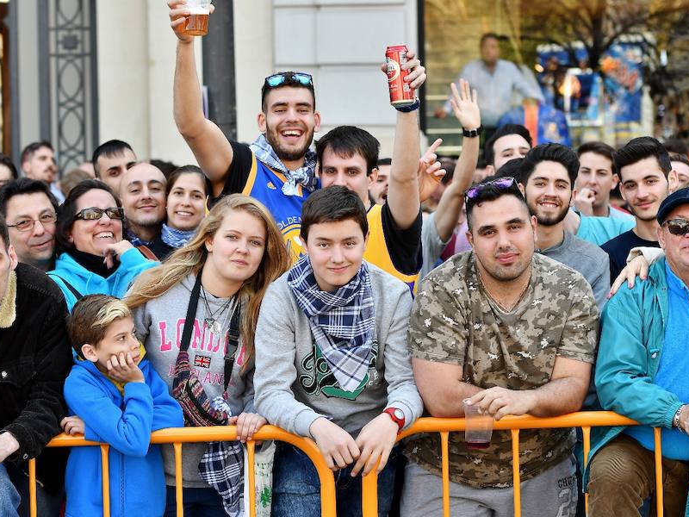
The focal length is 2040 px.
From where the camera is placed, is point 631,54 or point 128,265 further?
point 631,54

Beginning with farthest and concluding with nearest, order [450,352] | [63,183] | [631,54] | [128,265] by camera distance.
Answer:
[631,54], [63,183], [128,265], [450,352]

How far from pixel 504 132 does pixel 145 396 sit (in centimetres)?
629

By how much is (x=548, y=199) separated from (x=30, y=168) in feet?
24.9

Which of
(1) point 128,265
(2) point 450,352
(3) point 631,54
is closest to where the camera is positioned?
(2) point 450,352

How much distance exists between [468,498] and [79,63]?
13014 millimetres

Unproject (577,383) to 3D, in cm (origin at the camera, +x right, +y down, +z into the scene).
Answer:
(103, 55, 901)

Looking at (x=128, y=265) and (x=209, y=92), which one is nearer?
(x=128, y=265)

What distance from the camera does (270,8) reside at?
21018 millimetres

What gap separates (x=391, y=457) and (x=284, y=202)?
190 centimetres

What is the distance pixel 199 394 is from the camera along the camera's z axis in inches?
358

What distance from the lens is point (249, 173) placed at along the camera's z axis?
10736mm

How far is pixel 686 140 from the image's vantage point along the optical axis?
2386 centimetres

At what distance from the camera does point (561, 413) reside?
8.94 metres

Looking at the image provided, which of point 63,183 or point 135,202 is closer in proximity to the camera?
point 135,202

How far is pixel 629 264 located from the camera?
964 cm

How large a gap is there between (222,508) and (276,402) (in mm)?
958

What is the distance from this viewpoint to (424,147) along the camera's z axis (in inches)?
826

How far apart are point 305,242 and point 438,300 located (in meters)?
0.67

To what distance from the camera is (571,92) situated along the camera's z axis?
25024 millimetres

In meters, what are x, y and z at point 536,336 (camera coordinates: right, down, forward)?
(0.84, 0.34, 8.96)

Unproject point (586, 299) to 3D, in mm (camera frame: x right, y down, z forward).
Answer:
(1090, 184, 9177)

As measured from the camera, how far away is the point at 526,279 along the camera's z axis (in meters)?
9.15
